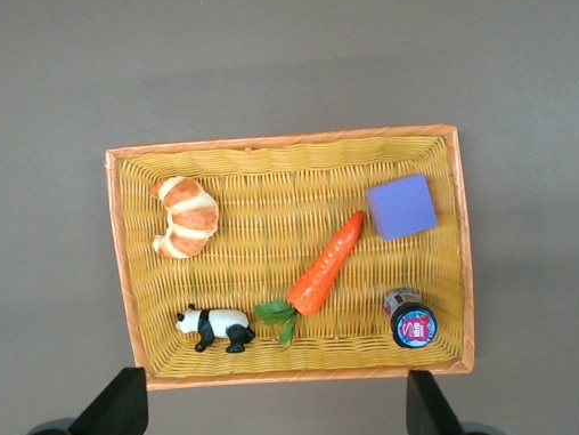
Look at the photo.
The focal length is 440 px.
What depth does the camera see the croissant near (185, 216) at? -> About 51.1 centimetres.
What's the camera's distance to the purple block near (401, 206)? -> About 48.4 centimetres.
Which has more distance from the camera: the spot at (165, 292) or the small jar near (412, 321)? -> The spot at (165, 292).
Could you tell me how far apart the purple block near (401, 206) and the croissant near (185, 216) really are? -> About 24.5 centimetres.
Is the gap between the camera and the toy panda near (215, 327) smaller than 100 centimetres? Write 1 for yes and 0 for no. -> 1
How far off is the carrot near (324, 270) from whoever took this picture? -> About 52.3 centimetres.
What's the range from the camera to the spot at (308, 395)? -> About 57.7 centimetres.
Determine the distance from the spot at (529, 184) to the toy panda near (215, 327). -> About 42.5 centimetres.
